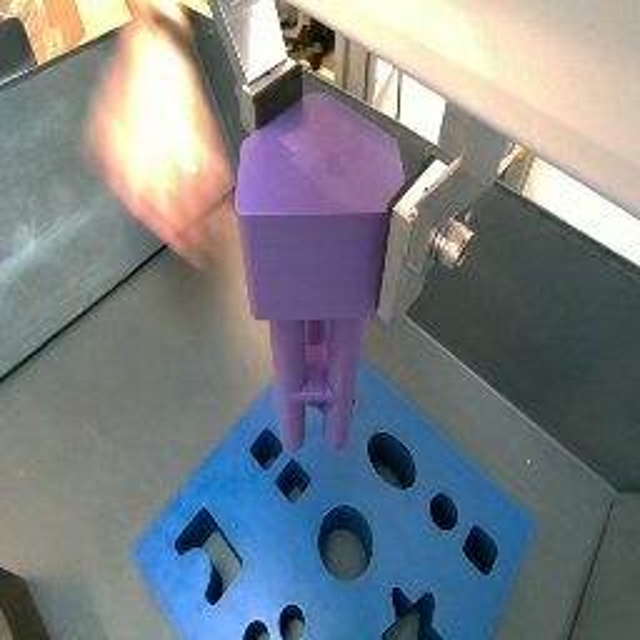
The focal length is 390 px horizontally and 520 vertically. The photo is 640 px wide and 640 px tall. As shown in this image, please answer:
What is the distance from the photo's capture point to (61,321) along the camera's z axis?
0.457 metres

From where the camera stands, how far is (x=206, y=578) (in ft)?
0.956

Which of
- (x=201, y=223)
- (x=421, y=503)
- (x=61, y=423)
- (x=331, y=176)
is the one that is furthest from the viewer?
(x=201, y=223)

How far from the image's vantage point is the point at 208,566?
11.63 inches

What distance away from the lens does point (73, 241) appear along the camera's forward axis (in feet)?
1.483

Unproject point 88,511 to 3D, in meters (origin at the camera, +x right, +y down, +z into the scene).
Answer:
(-0.211, 0.135, 0.364)

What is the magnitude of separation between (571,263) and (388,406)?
0.578 ft

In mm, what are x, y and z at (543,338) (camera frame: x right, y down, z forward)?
(216, 13, 363)

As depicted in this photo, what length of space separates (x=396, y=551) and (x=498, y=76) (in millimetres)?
289

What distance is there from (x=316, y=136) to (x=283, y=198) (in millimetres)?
26

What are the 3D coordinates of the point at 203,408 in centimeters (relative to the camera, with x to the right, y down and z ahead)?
(-11.6, 7.1, 41.5)

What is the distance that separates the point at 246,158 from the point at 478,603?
0.289 m

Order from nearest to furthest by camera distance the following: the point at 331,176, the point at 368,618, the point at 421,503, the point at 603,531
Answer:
1. the point at 331,176
2. the point at 368,618
3. the point at 421,503
4. the point at 603,531

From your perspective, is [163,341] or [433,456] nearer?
[433,456]

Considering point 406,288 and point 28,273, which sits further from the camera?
point 28,273

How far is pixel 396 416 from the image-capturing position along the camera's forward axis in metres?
0.355

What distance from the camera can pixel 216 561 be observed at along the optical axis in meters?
0.338

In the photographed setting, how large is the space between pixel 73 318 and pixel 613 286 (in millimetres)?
548

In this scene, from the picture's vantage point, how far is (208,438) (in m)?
0.398

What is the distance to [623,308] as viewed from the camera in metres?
0.302

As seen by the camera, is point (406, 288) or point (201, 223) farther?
point (201, 223)

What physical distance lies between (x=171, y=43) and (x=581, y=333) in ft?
1.702

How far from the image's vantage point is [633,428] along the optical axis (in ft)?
1.095
